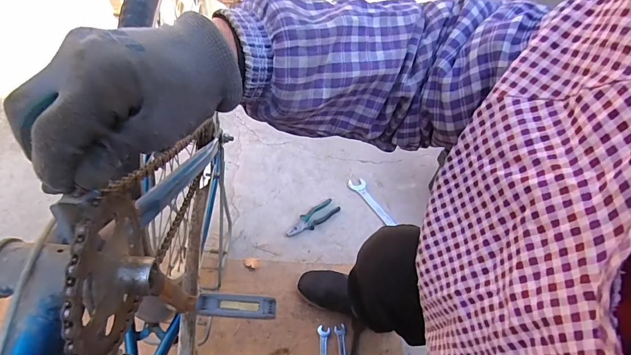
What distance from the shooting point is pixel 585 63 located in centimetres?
21.7

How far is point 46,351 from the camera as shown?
0.726 ft

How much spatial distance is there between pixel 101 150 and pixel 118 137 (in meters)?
0.015

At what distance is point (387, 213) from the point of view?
1119mm

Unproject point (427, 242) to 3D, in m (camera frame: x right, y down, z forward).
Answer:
(0.085, 0.051, 0.274)

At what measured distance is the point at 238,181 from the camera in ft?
3.606

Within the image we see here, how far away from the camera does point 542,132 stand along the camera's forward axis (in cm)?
21.9

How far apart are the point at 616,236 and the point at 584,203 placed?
0.071 ft

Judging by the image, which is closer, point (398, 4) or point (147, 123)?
point (147, 123)

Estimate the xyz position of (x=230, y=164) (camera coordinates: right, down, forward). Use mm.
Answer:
(-282, -40, 1142)

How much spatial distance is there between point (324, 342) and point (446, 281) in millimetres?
632

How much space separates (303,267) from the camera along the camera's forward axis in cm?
91.2

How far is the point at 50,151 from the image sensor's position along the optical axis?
17.5cm

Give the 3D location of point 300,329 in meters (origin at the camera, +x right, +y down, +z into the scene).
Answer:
(-0.037, 0.359, 0.813)

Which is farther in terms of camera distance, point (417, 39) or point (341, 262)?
point (341, 262)

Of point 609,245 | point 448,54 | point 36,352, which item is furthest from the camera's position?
point 448,54

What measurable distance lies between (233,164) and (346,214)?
0.399 metres

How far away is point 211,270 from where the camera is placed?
0.852 m

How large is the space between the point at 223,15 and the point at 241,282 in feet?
2.354

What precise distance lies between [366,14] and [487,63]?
0.095m

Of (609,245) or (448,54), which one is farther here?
(448,54)

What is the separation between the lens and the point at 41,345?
0.722 feet

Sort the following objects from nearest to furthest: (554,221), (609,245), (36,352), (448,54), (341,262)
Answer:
1. (609,245)
2. (554,221)
3. (36,352)
4. (448,54)
5. (341,262)
